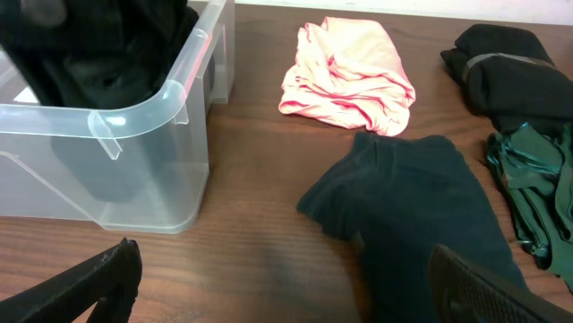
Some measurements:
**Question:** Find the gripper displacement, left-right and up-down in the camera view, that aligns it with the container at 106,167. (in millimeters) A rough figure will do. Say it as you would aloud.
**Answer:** Left: ninety-seven millimetres; up: three millimetres

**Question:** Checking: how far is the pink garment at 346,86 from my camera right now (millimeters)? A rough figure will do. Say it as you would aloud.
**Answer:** Three hundred twenty-two millimetres

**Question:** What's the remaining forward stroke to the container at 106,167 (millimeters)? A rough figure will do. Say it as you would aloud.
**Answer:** Sixty-eight millimetres

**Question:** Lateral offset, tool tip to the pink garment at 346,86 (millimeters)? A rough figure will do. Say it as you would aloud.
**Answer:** Right: sixty-eight millimetres

